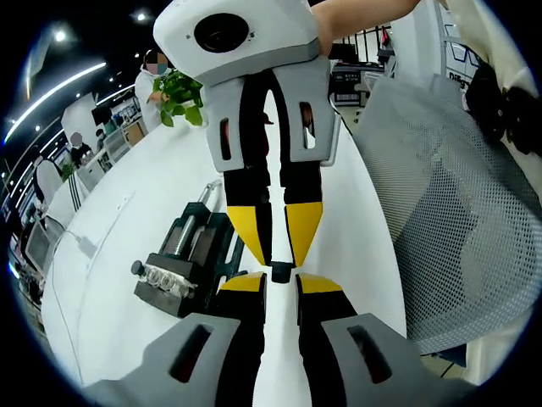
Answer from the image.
Ranking the spot at pixel <357, 74> and the spot at pixel <371, 263> by depth, the farther comes out as the spot at pixel <357, 74>.
Between the spot at pixel <398, 306> and the spot at pixel <198, 165>, the one that comes first in depth is the spot at pixel <398, 306>.
In camera coordinates, the spot at pixel <177, 106> has a depth of 53.4 centimetres.
From the lens, the spot at pixel <254, 227> is about 11.0 centimetres away.
